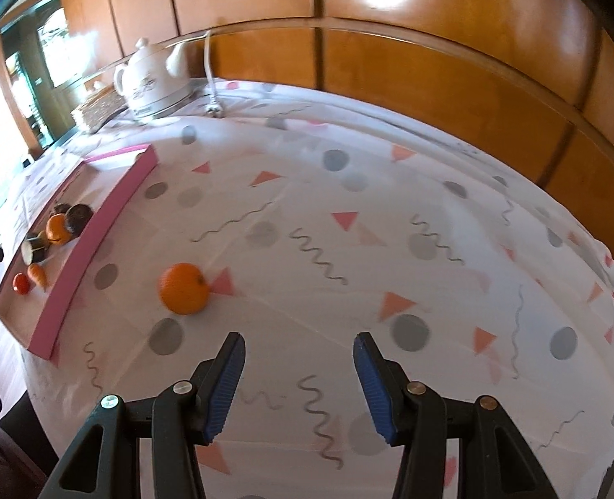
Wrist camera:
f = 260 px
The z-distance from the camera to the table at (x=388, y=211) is 246mm.
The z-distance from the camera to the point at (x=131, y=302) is 183mm.
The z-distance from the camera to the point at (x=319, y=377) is 156mm.
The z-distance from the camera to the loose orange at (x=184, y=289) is 164mm.
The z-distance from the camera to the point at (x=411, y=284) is 198mm.
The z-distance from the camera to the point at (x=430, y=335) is 171mm.
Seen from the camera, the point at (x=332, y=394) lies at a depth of 149mm.
